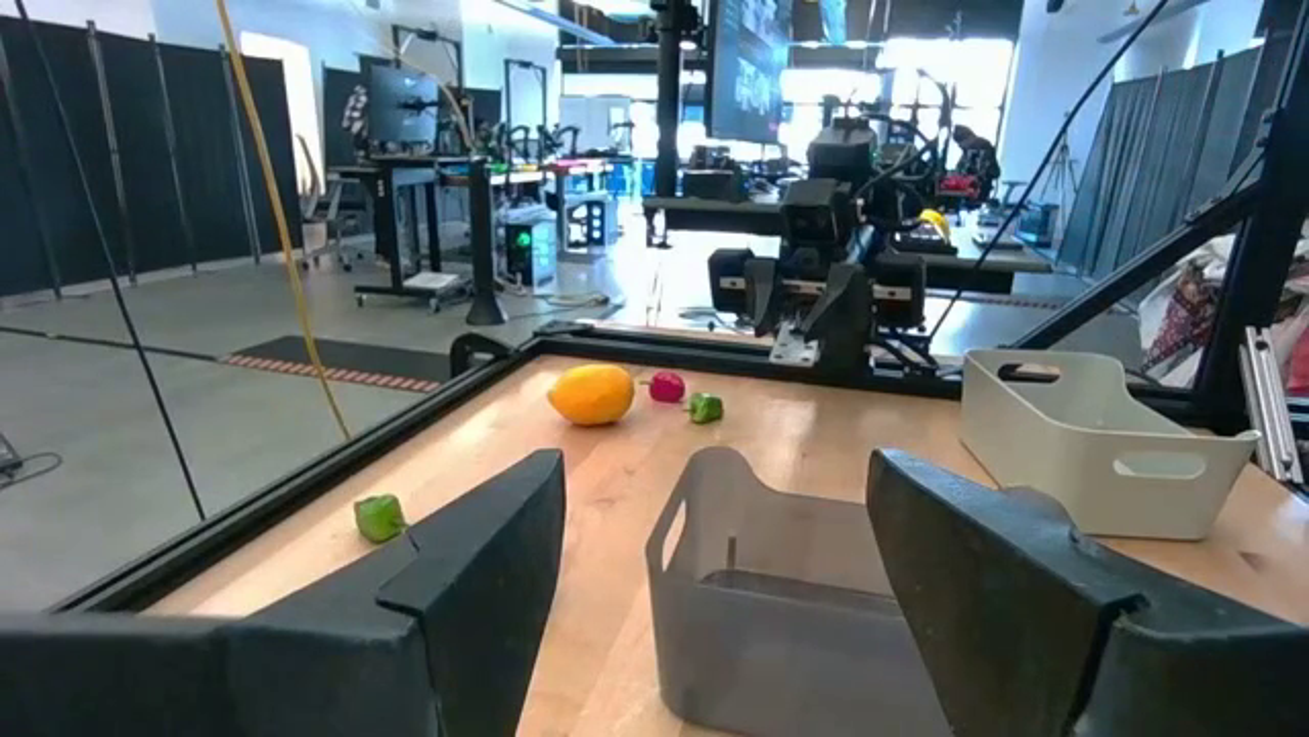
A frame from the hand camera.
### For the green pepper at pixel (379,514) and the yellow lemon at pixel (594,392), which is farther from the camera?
The yellow lemon.

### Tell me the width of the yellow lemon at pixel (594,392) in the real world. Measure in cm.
Approximately 7.7 centimetres.

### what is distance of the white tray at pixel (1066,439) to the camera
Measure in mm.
Approximately 441 millimetres.

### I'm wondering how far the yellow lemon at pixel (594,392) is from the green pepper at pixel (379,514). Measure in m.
Approximately 0.230 metres.

